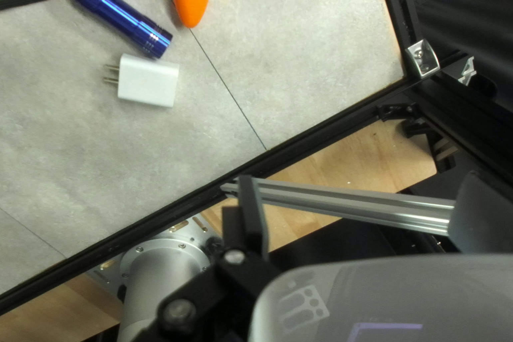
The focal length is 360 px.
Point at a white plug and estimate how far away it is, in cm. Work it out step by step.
Pixel: (146, 81)
Endpoints: (136, 101), (144, 59)
Size in pixels = sqrt((144 - 136)**2 + (101 - 59)**2) = 43 px
Physical size ~ 3.9 cm
Depth = focal length * physical size / size in pixels = 360 * 3.9 / 43 = 32.7 cm
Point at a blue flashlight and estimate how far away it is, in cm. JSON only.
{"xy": [152, 38], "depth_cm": 30.9}
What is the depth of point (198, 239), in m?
0.484
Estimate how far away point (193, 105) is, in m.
0.369
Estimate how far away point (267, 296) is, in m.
0.078
